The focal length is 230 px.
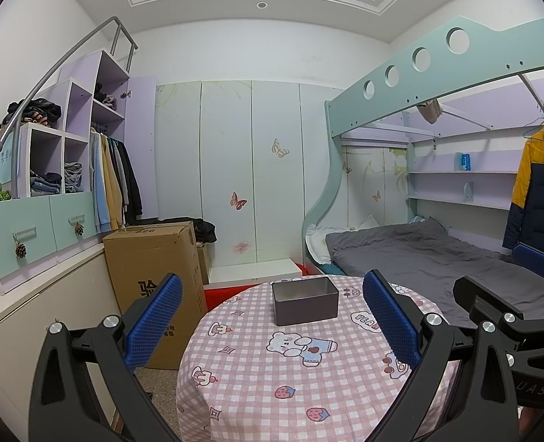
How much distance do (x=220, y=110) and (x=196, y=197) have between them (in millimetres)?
684

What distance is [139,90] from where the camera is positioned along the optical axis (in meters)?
1.311

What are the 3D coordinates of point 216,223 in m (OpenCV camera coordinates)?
(-0.417, 0.017, 1.671)

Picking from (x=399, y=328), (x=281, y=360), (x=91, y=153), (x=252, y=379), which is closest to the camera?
(x=399, y=328)

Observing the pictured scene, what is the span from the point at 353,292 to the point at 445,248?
3.603 feet

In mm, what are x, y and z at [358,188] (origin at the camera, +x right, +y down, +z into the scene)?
(741, -271, 1843)

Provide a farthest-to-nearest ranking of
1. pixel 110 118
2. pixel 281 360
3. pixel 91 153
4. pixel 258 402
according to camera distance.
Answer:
pixel 110 118 > pixel 91 153 > pixel 281 360 > pixel 258 402

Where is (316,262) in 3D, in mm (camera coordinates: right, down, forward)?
(308, 286, 1548)

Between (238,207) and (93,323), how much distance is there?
1.258 m

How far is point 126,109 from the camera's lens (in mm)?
1299

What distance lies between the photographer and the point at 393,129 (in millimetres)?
1392

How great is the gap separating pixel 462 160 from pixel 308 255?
4.741ft

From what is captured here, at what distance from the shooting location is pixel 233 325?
470mm

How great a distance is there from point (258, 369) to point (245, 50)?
205.2 cm

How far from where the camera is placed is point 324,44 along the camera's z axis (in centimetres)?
161.7

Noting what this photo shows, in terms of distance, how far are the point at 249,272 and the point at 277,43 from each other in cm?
191.2

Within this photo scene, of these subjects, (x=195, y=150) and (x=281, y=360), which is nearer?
(x=281, y=360)

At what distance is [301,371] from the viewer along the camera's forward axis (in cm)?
32.2

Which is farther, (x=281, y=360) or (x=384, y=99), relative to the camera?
(x=384, y=99)

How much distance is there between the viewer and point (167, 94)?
56.52 inches

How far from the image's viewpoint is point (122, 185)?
1.199 meters

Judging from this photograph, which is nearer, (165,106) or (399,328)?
(399,328)

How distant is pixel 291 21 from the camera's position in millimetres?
1522
